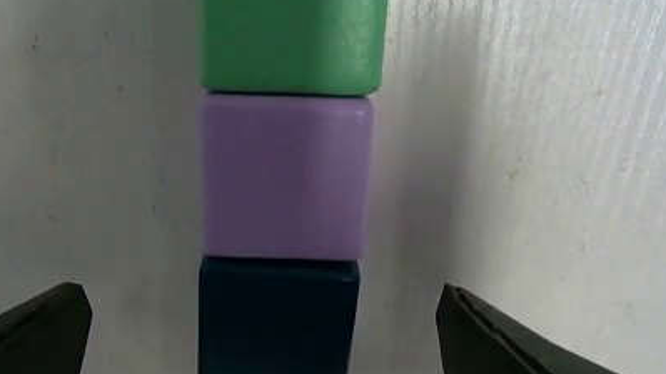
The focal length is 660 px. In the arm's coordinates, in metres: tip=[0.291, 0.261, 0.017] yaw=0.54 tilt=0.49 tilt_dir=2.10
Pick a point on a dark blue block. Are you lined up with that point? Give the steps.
Dark blue block: at (276, 318)
Where the gripper would land: (261, 301)
Offset right in the image ~ 0.004 m
Offset up in the image ~ 0.009 m (measured parallel to the ground, though from here the point appears below the landing spot)
Image right, in the arm's axes = (cos(yaw), sin(yaw)) = (cos(0.54), sin(0.54)) = (0.858, 0.514)
Image up, in the arm's axes = (-sin(yaw), cos(yaw)) = (-0.514, 0.858)
Move = offset right * image right + offset up * image up = 0.004 * (0.858, 0.514) + 0.009 * (-0.514, 0.858) = (-0.001, 0.010) m
Goal = tip + move = (0.291, 0.261) + (-0.001, 0.010) = (0.290, 0.271) m
Length of the move = sqrt((-0.001)**2 + 0.010**2) = 0.010 m
Lined up (within 0.02 m)? 0.010 < 0.02, so yes
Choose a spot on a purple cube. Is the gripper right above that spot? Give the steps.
Purple cube: at (286, 159)
Where the gripper would land: (261, 301)
Offset right in the image ~ 0.006 m
Offset up in the image ~ 0.041 m
Image right, in the arm's axes = (cos(yaw), sin(yaw)) = (cos(0.54), sin(0.54)) = (0.858, 0.514)
Image up, in the arm's axes = (-sin(yaw), cos(yaw)) = (-0.514, 0.858)
Move = offset right * image right + offset up * image up = 0.006 * (0.858, 0.514) + 0.041 * (-0.514, 0.858) = (-0.016, 0.038) m
Goal = tip + move = (0.291, 0.261) + (-0.016, 0.038) = (0.275, 0.299) m
Length of the move = sqrt((-0.016)**2 + 0.038**2) = 0.041 m
Lined up (within 0.02 m)? 0.041 >= 0.02, so no
